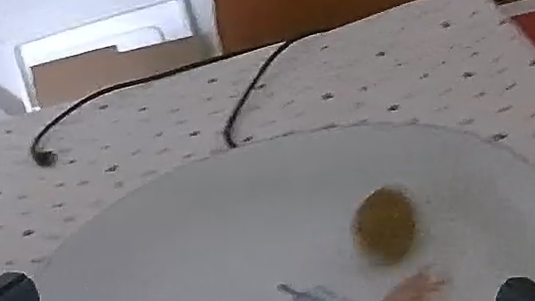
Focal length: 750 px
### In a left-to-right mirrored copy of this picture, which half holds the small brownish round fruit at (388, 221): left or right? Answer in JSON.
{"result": "left"}

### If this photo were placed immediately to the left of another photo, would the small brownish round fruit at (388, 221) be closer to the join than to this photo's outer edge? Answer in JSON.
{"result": "yes"}

